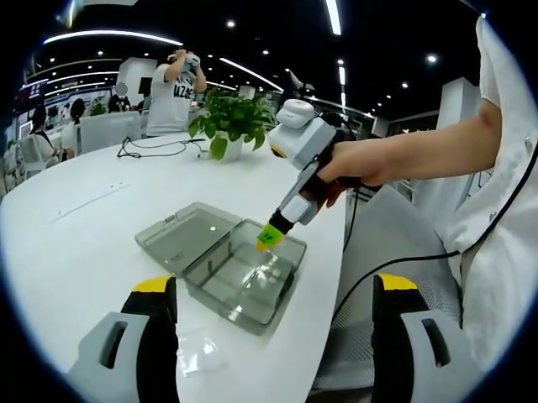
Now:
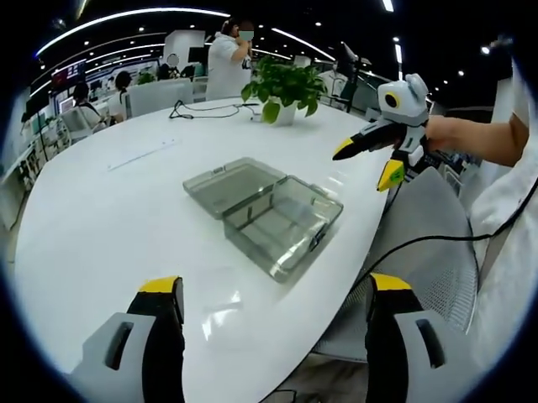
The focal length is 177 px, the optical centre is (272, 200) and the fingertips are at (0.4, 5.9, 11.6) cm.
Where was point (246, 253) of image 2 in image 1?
[215, 310]
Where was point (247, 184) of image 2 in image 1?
[202, 233]
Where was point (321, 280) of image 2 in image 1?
[299, 323]
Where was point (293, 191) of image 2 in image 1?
[252, 235]
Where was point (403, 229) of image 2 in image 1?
[368, 253]
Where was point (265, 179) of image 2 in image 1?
[219, 225]
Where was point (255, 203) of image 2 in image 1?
[215, 255]
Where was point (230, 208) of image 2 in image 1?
[190, 265]
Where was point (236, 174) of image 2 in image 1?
[189, 221]
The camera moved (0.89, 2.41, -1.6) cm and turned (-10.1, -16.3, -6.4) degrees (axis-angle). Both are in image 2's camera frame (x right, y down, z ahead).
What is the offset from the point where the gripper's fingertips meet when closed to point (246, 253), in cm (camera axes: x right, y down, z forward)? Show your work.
Same point in image 1: (215, 310)
Lens distortion: too large to triangulate
Estimated depth ≈ 22.9 cm
Right of the camera ≈ -3.5 cm
Down from the camera ≈ 7.0 cm
From the fingertips = (right, down, depth) - fingertips = (-3.5, 7.0, 22.9) - (0.4, 5.9, 11.6) = (-3.9, 1.1, 11.3) cm
If I closed now, would that point be between the fingertips? no
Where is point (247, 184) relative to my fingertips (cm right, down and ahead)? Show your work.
Same point in image 1: (202, 233)
Lens distortion: too large to triangulate
Estimated depth ≈ 31.8 cm
Right of the camera ≈ -4.6 cm
Down from the camera ≈ -3.0 cm
From the fingertips = (right, down, depth) - fingertips = (-4.6, -3.0, 31.8) - (0.4, 5.9, 11.6) = (-5.0, -8.9, 20.2) cm
If I closed now, would that point be between the fingertips? no
